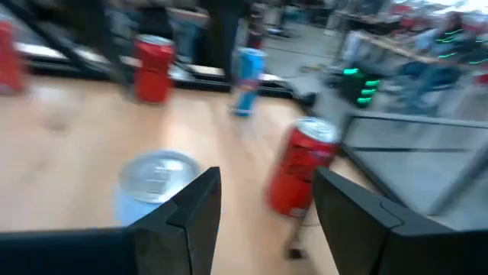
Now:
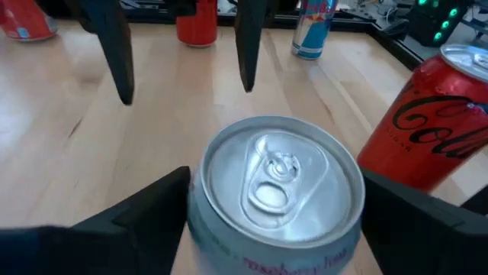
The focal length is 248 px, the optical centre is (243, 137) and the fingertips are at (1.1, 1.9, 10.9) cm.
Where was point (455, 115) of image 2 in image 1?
[303, 157]
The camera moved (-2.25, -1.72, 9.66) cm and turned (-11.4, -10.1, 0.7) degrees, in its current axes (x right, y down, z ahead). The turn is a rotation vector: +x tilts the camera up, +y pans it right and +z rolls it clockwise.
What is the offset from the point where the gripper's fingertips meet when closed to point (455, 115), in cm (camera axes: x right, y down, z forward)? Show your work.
Same point in image 1: (303, 157)
Lens distortion: small
Corrected for the turn = (303, 157) rotated by (11.4, 10.1, -0.7) degrees = (352, 106)
Disparity in x = 352 - 455 = -103 px
Pixels from centre = 352 - 243 = 109 px
Depth = (focal length * move right - pixels from centre * move ahead) / disparity = (248 * (-2.25) - 109 * 9.66) / (-103) = (-558 - 1052.94) / (-103) = -1610.94 / (-103) = 15.6 cm
Right of the camera ≈ 13.5 cm
Down from the camera ≈ -1.4 cm
Offset = (right, down, depth) - fingertips = (13.5, -1.4, 15.6) - (1.1, 1.9, 10.9) = (12.4, -3.3, 4.7) cm
If I closed now, would that point be between the fingertips? no
